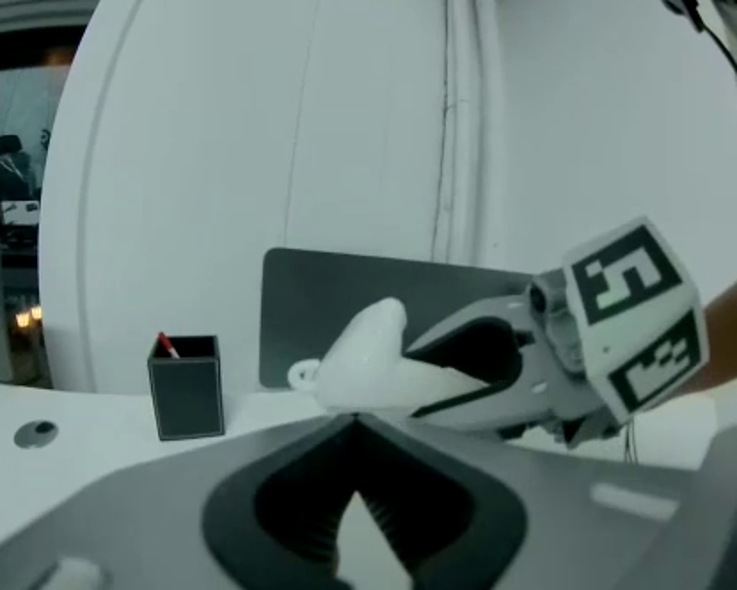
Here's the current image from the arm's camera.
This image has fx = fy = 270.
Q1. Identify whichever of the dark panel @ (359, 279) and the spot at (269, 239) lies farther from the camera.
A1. I think the spot at (269, 239).

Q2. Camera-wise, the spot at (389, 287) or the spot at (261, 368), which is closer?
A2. I'd say the spot at (261, 368).

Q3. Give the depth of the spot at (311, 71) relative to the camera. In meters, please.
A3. The spot at (311, 71) sits about 0.549 m away.

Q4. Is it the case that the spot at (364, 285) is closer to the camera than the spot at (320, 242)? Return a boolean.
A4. true

